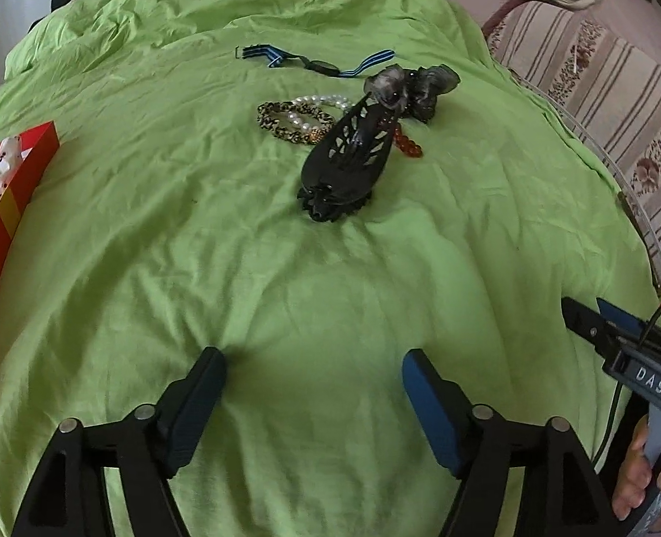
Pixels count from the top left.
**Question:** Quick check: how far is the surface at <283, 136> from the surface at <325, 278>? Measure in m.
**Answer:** 0.135 m

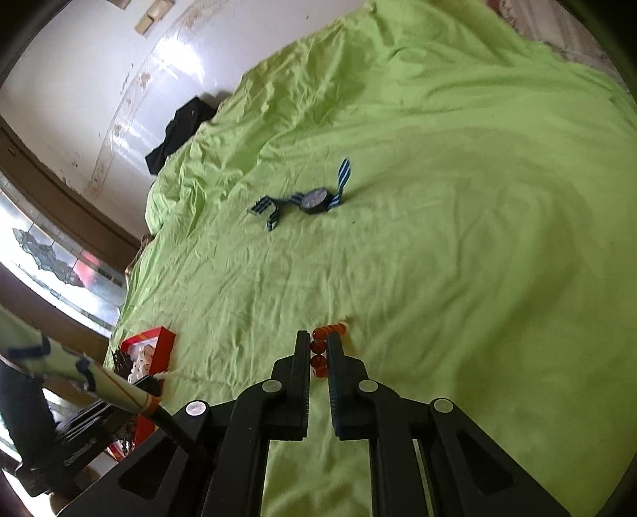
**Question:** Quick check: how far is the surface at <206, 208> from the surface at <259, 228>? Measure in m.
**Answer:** 0.311 m

